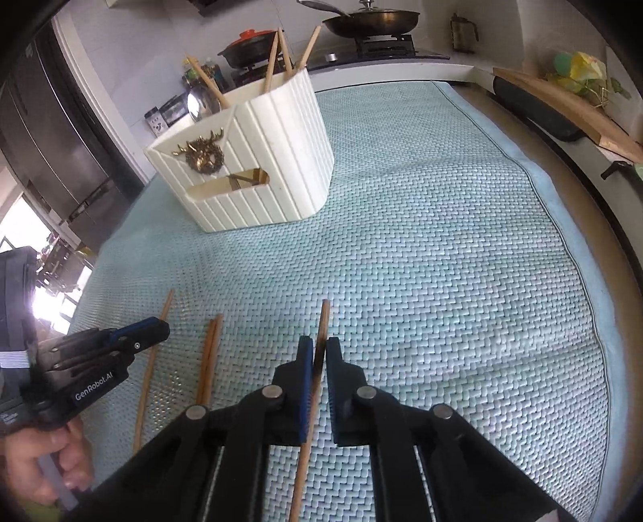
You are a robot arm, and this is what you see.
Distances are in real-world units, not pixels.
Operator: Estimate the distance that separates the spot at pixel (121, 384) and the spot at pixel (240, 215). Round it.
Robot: 23 cm
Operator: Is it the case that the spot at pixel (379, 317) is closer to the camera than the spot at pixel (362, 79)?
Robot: yes
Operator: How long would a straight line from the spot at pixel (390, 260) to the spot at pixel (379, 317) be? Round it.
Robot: 5 cm
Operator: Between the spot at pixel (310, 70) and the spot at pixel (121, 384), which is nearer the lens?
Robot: the spot at pixel (121, 384)
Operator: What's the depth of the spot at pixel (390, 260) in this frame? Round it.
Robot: 18 cm
